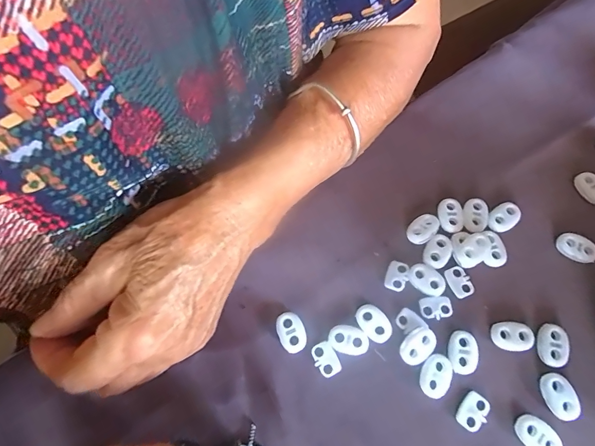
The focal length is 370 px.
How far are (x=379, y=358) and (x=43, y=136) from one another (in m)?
0.19

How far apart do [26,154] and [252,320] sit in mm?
136

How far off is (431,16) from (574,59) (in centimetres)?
13.2

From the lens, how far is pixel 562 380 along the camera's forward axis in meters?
0.19

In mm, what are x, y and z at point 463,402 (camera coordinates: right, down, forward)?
(89, 96, 194)

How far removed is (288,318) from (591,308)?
0.17 m

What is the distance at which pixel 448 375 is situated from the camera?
19.6cm

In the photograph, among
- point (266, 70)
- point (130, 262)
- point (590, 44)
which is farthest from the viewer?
point (590, 44)

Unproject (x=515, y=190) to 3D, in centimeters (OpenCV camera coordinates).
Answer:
(14.5, -2.2, 24.0)

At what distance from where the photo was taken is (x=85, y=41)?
0.439 feet

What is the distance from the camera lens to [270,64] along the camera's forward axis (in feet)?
0.69

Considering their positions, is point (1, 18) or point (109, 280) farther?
point (109, 280)

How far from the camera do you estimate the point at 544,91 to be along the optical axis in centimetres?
26.4

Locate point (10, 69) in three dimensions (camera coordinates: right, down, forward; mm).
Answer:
(-96, -51, 125)

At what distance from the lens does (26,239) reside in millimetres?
180

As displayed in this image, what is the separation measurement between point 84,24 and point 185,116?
0.174 ft

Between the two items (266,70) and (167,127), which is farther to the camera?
(266,70)

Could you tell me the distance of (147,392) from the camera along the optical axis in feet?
0.70

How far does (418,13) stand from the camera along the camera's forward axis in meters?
0.23

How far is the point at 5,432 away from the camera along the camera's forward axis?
203 millimetres

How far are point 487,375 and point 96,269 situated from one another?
0.688 ft

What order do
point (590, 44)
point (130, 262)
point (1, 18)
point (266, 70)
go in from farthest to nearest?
point (590, 44)
point (266, 70)
point (130, 262)
point (1, 18)

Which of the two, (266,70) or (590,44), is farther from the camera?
(590,44)
